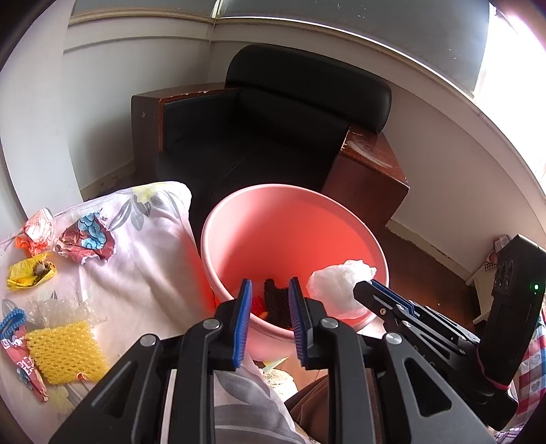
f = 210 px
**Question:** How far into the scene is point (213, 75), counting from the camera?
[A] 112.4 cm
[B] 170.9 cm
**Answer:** A

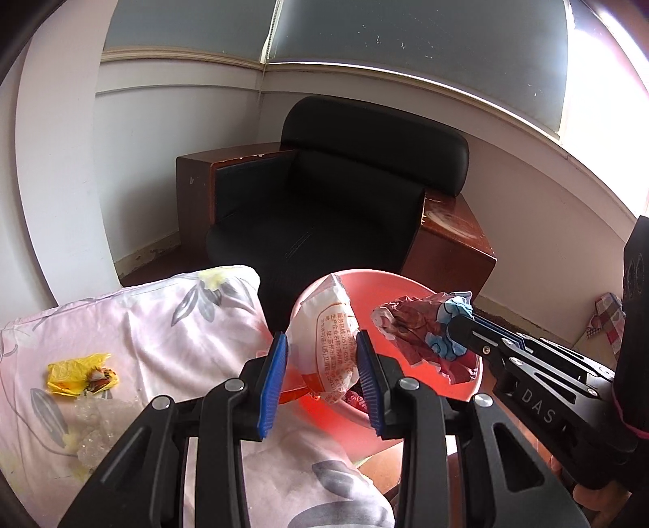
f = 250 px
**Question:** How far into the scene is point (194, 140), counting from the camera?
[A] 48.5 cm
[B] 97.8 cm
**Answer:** B

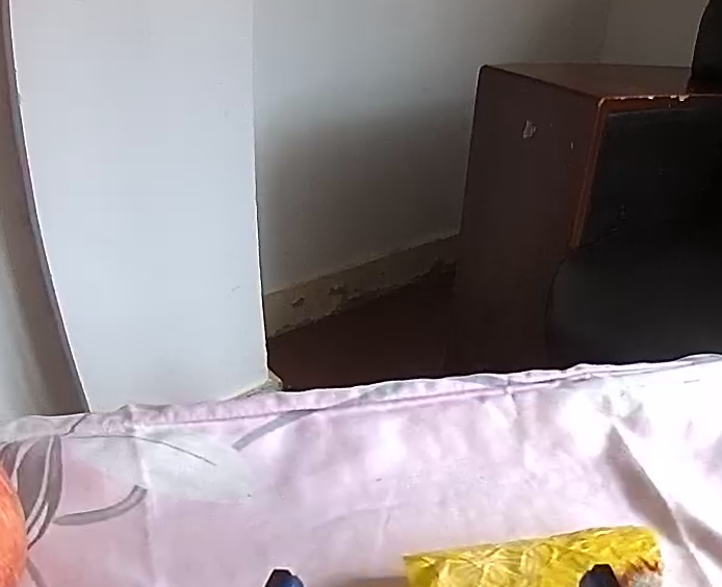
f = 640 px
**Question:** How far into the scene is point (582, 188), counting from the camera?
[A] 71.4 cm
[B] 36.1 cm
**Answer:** A

